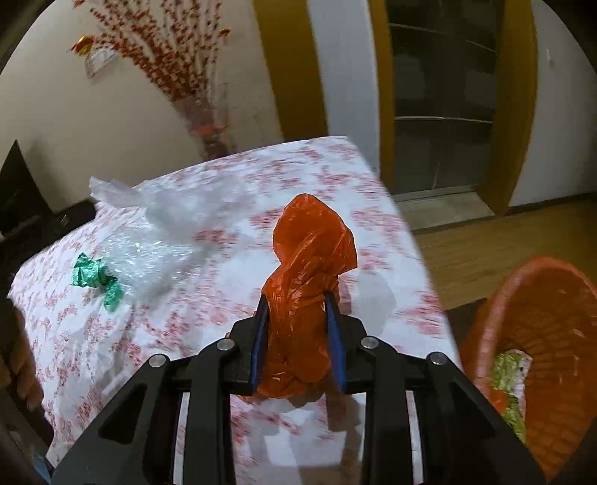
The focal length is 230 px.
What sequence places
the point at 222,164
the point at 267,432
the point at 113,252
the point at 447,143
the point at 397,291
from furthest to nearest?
the point at 447,143
the point at 222,164
the point at 113,252
the point at 397,291
the point at 267,432

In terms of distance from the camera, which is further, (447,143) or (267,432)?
(447,143)

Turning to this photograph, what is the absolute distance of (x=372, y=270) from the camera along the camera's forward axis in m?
0.184

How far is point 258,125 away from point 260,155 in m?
0.430

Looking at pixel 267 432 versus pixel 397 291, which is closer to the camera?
pixel 267 432

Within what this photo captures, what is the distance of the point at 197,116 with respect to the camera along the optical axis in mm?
397

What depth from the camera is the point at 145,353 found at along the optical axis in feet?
0.504

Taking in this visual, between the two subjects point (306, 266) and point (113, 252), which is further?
point (113, 252)

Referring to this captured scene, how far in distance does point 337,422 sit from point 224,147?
523 mm

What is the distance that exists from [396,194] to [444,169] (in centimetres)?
38.2

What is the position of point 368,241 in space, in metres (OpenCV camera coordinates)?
(0.065, -0.002, 0.207)

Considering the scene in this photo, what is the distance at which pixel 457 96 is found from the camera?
2.772 feet

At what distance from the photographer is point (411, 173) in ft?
4.008

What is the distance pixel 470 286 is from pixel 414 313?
1062 millimetres

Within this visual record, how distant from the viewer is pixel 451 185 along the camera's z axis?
1.292 meters

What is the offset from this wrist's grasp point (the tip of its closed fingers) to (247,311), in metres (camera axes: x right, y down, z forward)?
(-0.041, 0.018, 0.046)

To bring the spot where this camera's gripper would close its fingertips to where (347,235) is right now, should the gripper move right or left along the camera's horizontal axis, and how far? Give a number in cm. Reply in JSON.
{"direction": "right", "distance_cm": 2.6}

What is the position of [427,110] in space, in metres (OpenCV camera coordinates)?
(0.684, -0.702, 0.931)

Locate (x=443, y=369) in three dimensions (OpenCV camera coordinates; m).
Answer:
(0.048, 0.042, 0.057)

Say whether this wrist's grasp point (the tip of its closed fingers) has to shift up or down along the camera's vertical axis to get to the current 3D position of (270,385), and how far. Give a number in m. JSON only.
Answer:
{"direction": "down", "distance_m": 0.036}

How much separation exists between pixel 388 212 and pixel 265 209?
0.452 feet

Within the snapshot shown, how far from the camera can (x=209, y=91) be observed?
370 millimetres

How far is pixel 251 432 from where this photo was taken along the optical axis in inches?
4.28

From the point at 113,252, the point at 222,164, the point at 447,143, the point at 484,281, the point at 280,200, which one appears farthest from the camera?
the point at 447,143

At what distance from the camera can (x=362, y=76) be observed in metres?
0.603

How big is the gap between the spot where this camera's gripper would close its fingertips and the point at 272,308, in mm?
29

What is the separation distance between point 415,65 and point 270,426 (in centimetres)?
131.0
